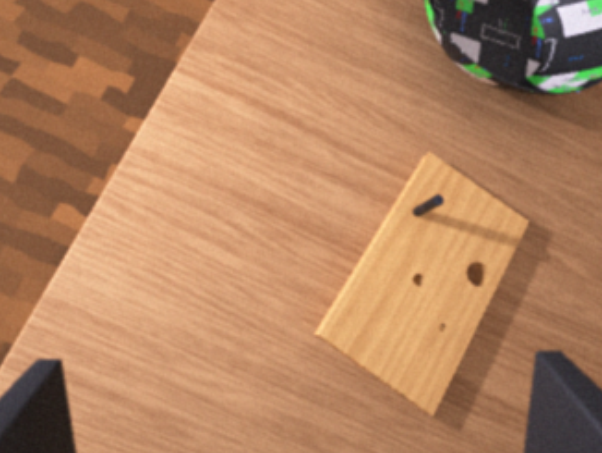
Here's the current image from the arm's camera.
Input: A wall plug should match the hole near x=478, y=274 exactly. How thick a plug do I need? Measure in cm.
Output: 2.2
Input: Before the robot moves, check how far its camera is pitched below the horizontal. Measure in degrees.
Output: 74
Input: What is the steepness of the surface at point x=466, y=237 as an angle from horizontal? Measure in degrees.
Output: 0
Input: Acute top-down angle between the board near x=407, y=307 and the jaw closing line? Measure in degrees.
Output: 55
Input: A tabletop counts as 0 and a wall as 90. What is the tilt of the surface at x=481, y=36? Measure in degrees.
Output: 0
